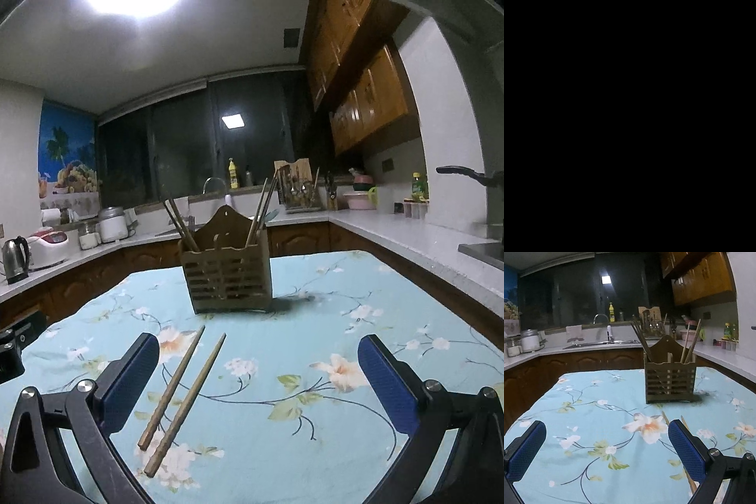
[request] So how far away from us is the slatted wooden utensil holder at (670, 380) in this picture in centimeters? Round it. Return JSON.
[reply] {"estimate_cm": 40}
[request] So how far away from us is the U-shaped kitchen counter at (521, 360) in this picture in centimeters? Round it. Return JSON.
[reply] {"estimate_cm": 106}
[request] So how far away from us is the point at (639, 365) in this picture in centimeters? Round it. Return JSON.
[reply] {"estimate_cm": 148}
